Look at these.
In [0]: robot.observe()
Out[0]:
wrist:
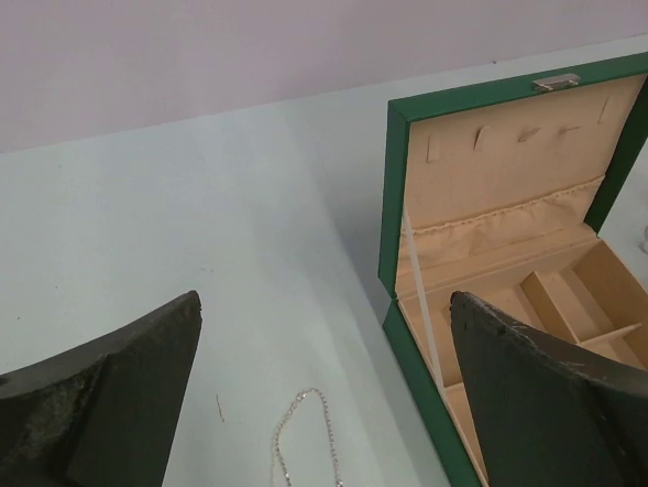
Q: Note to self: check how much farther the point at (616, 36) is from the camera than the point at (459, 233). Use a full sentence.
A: The difference in camera distance, the point at (616, 36) minus the point at (459, 233), is 33.4 cm.
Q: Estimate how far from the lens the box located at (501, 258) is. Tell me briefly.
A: The depth of the box located at (501, 258) is 39.8 cm.
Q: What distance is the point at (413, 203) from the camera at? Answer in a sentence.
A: The camera's distance to the point at (413, 203) comes out to 34.2 cm.
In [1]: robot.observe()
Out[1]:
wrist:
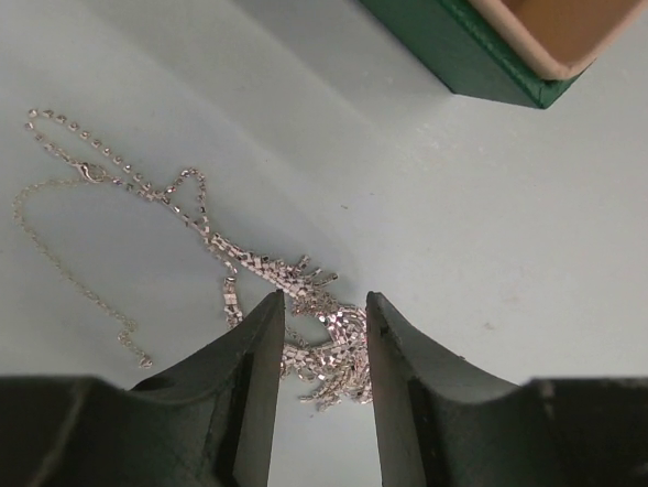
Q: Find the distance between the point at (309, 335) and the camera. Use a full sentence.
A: The distance from the camera to the point at (309, 335) is 17.1 cm.
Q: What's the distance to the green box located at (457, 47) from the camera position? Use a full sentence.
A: The estimated depth of the green box located at (457, 47) from the camera is 9.5 cm.
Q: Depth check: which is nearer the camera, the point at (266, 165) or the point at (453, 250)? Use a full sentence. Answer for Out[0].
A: The nearer to the camera, of the point at (266, 165) and the point at (453, 250), is the point at (453, 250).
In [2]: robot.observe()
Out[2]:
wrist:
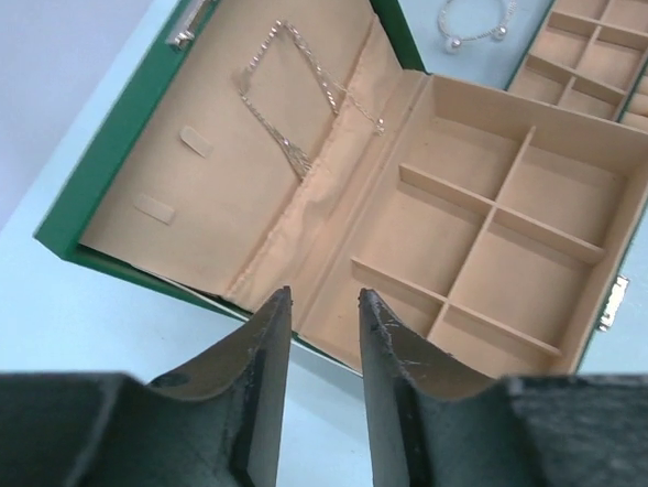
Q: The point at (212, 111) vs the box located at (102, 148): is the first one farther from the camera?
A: yes
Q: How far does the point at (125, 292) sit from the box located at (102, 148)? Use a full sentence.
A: distance from the box located at (102, 148) to the point at (125, 292) is roughly 27.1 cm
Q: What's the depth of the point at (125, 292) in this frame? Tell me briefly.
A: The point at (125, 292) sits 41.9 cm from the camera.
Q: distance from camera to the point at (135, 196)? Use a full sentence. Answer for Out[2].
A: The point at (135, 196) appears at a camera distance of 20.4 cm.
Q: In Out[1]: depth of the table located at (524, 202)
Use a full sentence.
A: The estimated depth of the table located at (524, 202) from the camera is 15.2 cm.
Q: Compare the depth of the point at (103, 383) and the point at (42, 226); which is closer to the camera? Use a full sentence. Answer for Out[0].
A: Between the point at (42, 226) and the point at (103, 383), the nearer to the camera turns out to be the point at (103, 383).
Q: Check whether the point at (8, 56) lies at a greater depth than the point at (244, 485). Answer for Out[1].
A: yes
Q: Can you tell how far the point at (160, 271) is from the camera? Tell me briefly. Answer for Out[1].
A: The depth of the point at (160, 271) is 16.0 cm.
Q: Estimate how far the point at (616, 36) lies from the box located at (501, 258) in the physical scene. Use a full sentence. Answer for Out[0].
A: The estimated distance from the point at (616, 36) to the box located at (501, 258) is 58.1 cm.
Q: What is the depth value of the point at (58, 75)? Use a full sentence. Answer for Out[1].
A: Along the camera's viewing axis, the point at (58, 75) is 13.4 cm out.
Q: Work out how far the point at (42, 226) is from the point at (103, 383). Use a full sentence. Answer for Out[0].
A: The distance separating the point at (42, 226) and the point at (103, 383) is roughly 46.5 cm.
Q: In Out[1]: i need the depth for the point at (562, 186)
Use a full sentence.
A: Seen from the camera, the point at (562, 186) lies at a depth of 14.9 cm.
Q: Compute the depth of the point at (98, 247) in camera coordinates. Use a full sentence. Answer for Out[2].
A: The distance between the lens and the point at (98, 247) is 19.3 cm.
